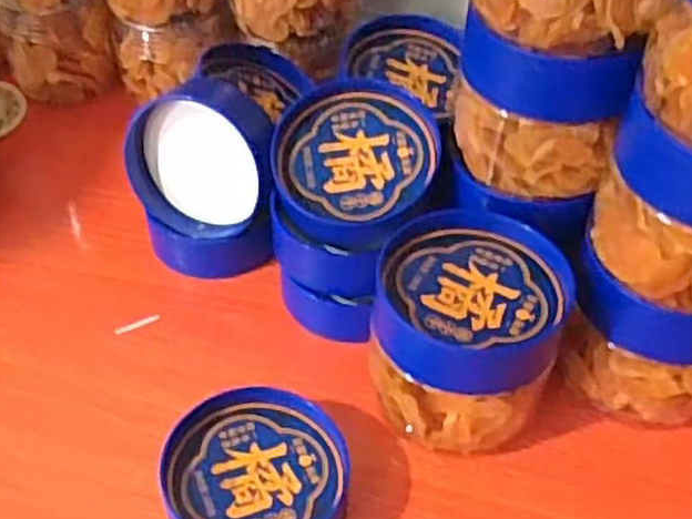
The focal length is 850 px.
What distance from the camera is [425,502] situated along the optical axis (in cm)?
44.2

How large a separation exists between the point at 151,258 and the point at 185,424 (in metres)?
0.165

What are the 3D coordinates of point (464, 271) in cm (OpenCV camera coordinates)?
(6.0, 0.6, 44.1)

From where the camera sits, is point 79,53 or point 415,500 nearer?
point 415,500

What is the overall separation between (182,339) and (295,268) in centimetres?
8.3

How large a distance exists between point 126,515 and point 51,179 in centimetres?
30.3

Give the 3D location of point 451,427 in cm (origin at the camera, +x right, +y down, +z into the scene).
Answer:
(5.5, 8.8, 44.6)

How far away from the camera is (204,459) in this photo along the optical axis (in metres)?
0.429

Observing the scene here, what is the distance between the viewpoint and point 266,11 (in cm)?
56.4

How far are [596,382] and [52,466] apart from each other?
0.297 meters

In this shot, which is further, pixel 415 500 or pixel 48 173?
pixel 48 173

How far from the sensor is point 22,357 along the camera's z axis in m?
0.496

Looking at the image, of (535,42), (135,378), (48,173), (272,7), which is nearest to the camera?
(535,42)

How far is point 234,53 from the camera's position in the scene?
1.862ft

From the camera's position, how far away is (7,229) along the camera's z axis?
1.927 feet

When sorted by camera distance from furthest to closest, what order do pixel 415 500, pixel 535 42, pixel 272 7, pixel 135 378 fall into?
pixel 272 7, pixel 135 378, pixel 415 500, pixel 535 42

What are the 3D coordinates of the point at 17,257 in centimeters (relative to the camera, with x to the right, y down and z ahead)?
(-22.7, -0.1, 56.8)

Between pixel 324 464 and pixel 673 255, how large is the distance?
0.193m

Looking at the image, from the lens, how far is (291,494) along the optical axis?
1.373 feet

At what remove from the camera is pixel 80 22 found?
0.647 metres

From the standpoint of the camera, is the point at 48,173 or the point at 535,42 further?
the point at 48,173

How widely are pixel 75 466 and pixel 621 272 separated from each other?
298mm

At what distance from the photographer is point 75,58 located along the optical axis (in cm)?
65.5
